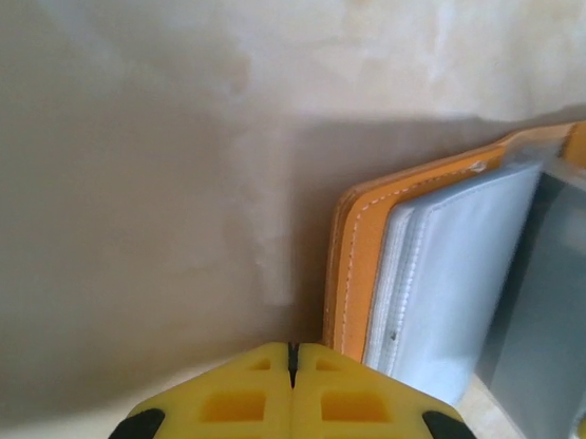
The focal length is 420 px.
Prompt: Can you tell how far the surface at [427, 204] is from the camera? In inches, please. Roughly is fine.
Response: 4

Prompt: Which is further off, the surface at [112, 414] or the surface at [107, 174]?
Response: surface at [112, 414]

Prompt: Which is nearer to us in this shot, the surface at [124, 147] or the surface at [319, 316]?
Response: surface at [124, 147]

